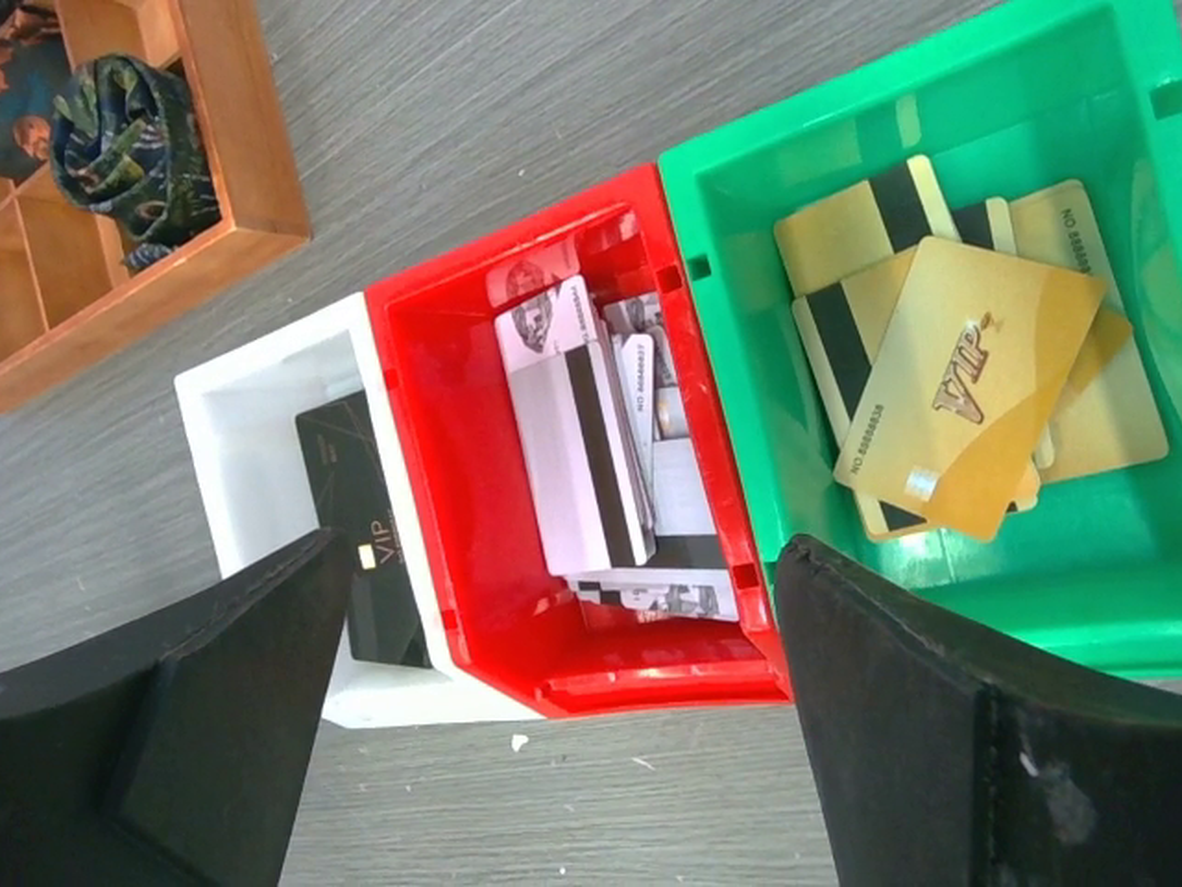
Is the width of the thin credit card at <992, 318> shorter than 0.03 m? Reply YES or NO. NO
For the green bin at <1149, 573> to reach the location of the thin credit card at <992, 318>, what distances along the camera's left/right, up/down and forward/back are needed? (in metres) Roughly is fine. left: 0.04 m, up: 0.08 m and forward: 0.01 m
